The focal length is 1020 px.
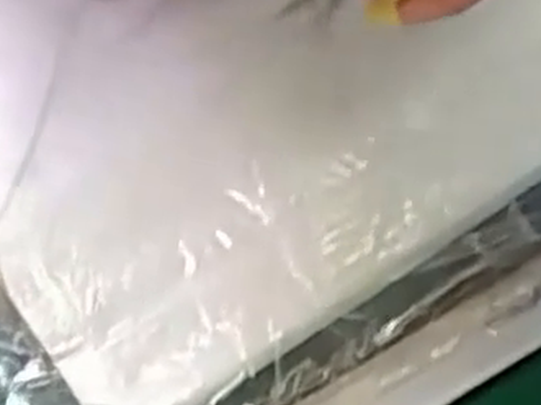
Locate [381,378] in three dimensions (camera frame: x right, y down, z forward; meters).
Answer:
(0.058, 0.092, 0.549)

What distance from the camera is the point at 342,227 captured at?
0.564 meters

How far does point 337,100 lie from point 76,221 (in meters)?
0.162

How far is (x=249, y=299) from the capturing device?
0.552m

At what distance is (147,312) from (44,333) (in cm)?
5.5

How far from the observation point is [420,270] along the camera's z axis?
560mm

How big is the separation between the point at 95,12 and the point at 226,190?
12.5 cm

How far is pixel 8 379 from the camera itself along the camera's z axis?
538mm

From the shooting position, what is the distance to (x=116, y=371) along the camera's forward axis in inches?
21.23

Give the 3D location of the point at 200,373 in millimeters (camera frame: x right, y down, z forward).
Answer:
(-37, 90, 543)

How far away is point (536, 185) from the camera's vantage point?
574 mm

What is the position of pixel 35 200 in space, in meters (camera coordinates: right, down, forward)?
(-0.126, -0.001, 0.542)

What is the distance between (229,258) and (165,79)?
108 millimetres

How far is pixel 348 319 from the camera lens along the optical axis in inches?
21.69

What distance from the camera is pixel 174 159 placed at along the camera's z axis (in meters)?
0.565

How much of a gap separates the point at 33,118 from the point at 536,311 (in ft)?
0.963

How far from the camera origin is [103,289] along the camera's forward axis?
543 millimetres

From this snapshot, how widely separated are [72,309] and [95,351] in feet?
0.083
